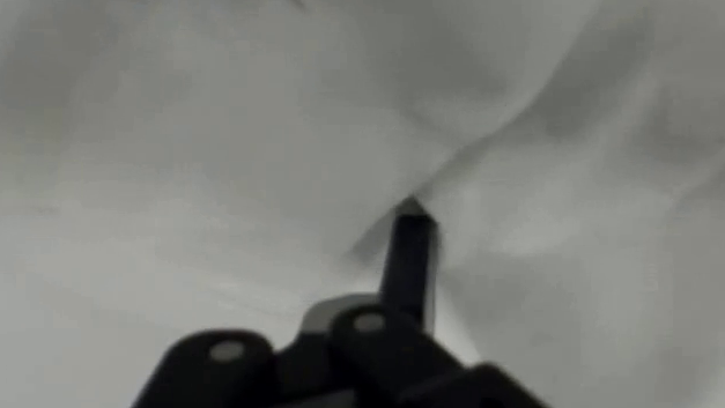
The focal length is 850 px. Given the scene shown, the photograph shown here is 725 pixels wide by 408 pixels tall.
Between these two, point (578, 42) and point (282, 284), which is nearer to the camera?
point (578, 42)

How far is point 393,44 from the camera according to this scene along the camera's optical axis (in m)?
0.14

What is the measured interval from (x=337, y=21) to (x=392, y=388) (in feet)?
0.21

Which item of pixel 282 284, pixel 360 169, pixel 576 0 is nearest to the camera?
pixel 576 0

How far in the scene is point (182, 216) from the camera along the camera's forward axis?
0.17 meters

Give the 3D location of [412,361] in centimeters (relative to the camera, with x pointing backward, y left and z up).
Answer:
(-11.1, -0.7, -2.0)

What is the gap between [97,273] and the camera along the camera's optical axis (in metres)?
0.18

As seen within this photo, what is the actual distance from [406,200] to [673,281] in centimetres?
5.4

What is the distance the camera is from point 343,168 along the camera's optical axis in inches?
6.05

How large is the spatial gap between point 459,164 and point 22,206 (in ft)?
0.27

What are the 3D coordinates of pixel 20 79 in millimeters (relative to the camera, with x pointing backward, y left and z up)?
(-154, 58, 22)

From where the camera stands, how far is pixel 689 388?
171mm

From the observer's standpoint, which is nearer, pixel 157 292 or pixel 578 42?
pixel 578 42

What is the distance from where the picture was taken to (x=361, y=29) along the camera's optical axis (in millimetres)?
141

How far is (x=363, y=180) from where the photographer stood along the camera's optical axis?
15.5 cm

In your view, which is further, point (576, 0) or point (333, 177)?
point (333, 177)

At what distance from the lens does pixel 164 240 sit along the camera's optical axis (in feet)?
0.56

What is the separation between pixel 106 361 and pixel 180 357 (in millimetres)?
90

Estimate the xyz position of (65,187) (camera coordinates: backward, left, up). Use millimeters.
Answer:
(-165, 54, 3)

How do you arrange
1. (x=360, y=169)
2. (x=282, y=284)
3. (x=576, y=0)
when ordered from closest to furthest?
(x=576, y=0), (x=360, y=169), (x=282, y=284)

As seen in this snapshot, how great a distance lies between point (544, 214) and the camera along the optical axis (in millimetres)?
153

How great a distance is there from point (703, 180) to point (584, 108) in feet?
0.09

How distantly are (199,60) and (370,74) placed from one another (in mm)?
30
